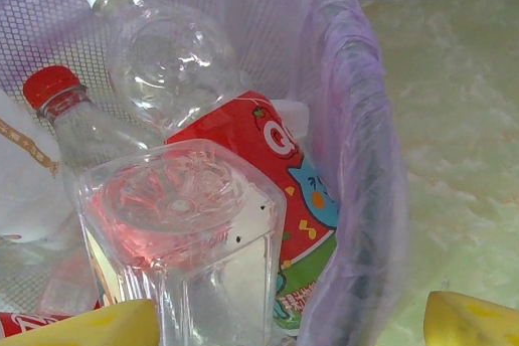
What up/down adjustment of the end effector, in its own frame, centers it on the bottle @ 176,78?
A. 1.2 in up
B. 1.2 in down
A
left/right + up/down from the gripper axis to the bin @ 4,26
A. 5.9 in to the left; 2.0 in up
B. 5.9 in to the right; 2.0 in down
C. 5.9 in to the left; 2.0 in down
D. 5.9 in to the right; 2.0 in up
A
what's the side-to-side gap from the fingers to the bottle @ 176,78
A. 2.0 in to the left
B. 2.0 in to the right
A
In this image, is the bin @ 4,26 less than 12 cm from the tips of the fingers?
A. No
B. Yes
A
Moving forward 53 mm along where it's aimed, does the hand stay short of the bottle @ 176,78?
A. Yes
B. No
A
